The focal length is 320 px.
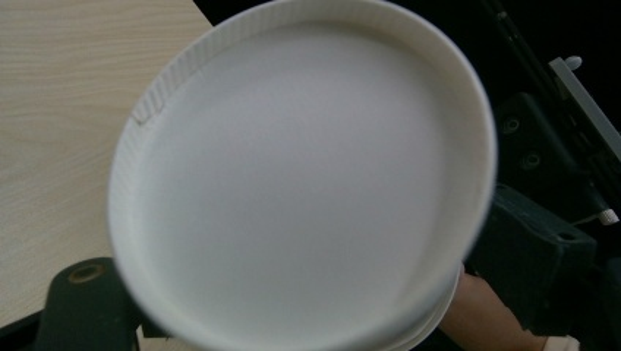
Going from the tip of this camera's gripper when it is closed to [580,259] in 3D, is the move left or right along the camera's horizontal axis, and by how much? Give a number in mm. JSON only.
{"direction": "right", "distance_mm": 40}

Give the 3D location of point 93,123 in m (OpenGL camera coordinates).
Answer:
(-0.158, 0.037, -0.229)

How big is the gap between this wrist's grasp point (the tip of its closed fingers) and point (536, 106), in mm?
104

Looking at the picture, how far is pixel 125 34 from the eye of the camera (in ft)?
0.995

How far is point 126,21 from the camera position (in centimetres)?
31.4

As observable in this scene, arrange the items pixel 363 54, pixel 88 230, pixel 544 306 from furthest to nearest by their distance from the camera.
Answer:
pixel 88 230 > pixel 363 54 > pixel 544 306

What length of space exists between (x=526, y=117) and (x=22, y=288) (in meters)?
0.254

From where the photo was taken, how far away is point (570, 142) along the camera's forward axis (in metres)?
0.137

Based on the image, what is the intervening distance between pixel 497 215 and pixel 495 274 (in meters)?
0.014

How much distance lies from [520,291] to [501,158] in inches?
3.92

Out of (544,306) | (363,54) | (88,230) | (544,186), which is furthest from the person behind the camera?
(88,230)

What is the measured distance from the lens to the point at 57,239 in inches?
6.94

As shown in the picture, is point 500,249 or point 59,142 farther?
point 59,142

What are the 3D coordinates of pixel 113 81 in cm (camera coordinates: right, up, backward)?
(-16.4, 7.9, -26.3)

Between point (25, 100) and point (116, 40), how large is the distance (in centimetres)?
11.7

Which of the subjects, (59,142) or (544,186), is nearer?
(544,186)

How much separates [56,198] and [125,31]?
0.197 meters

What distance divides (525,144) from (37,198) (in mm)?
257

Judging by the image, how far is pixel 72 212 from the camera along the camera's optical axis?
7.43 inches

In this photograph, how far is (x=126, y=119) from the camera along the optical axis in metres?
0.254

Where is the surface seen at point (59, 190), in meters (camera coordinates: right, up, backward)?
(-0.151, -0.010, -0.189)

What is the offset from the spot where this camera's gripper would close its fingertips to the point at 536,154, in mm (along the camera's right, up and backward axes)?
(90, 16, -27)

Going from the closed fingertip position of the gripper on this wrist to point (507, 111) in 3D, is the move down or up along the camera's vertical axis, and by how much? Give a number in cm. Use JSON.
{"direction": "up", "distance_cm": 3.7}

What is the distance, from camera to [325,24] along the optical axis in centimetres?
8.8

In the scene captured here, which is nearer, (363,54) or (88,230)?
(363,54)

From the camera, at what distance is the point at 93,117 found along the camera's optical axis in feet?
0.760

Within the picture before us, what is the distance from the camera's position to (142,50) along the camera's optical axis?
0.311 m
